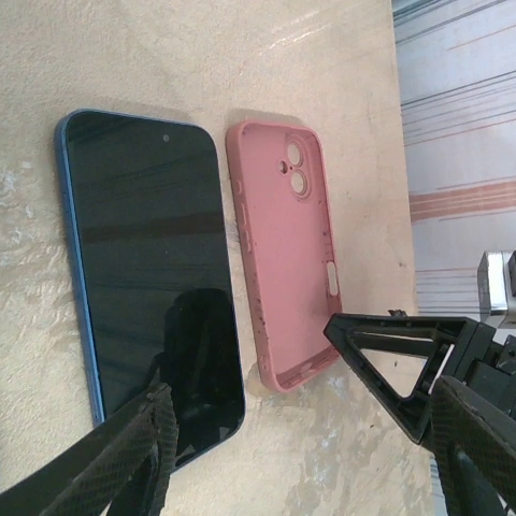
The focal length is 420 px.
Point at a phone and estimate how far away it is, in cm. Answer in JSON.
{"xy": [141, 185], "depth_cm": 16.9}
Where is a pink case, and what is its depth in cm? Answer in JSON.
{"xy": [284, 225], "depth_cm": 25.4}
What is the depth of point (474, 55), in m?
0.429
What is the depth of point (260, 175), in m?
0.240
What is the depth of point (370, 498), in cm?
31.2
